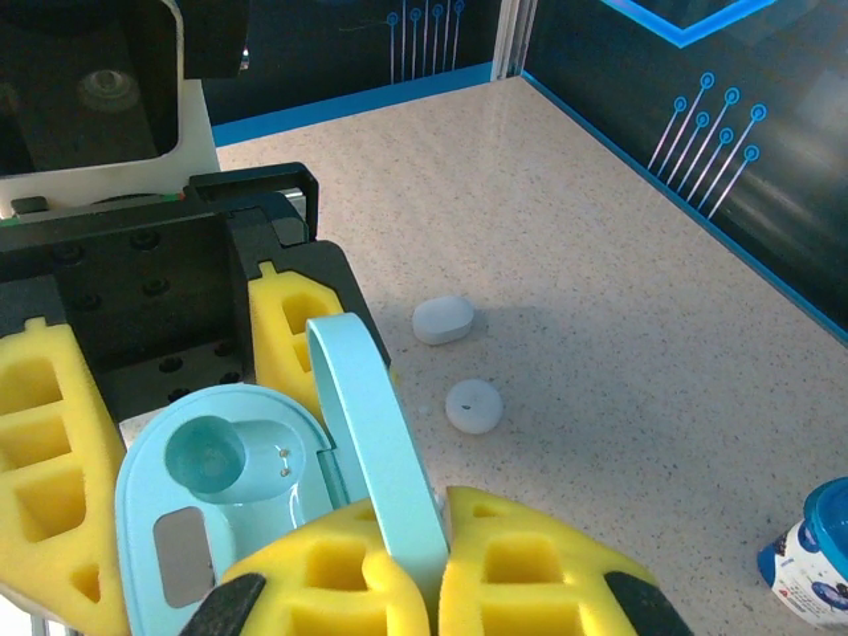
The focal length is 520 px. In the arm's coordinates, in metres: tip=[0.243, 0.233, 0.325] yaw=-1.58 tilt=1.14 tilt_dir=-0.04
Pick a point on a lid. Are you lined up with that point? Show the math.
Lid: pixel (378, 444)
Where the gripper would land if it went straight down: (433, 516)
Gap right in the picture ≈ -0.010 m
Gap up in the picture ≈ 0.000 m
Picture right, in the arm's axes = (cos(yaw), sin(yaw)) = (cos(-1.58), sin(-1.58)) = (-0.009, -1.000)
Picture up, in the arm's axes = (-sin(yaw), cos(yaw)) = (1.000, -0.009)
Move = gap right × picture right + gap up × picture up = -0.010 × (-0.009, -1.000) + 0.000 × (1.000, -0.009) = (0.000, 0.010) m
Target = tip + move = (0.243, 0.233) + (0.000, 0.010) = (0.243, 0.243) m
Distance to move = √(0.000² + 0.010²) = 0.010 m
Lined up (within 0.02 m)? 0.010 < 0.02, so yes
